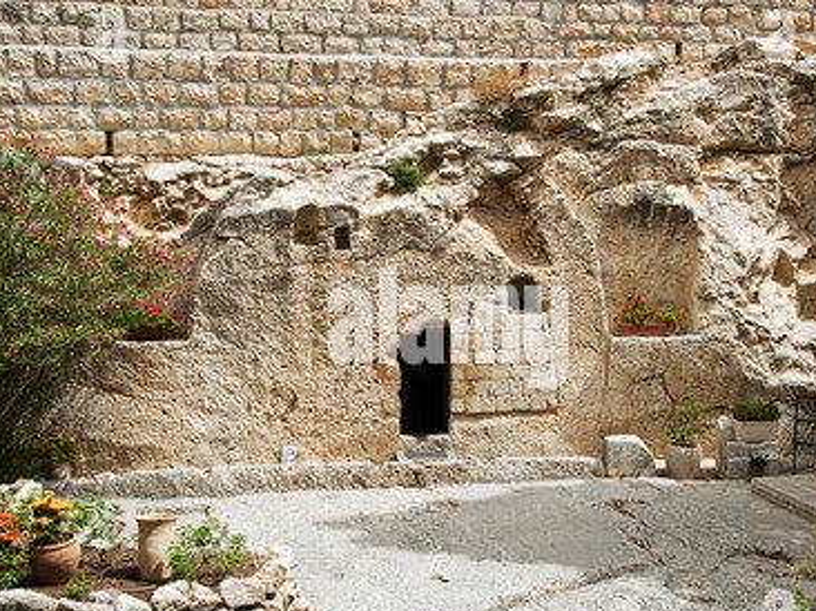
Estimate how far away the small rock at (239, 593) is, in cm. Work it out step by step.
Opposite edges: (218, 593), (266, 593)
Physical span ~ 30.2 cm
Apparent span = 266 - 218 = 48 px
Focal length ~ 870 px
Depth = focal length * physical span / apparent span = 870 * 30.2 / 48 = 547.4 cm
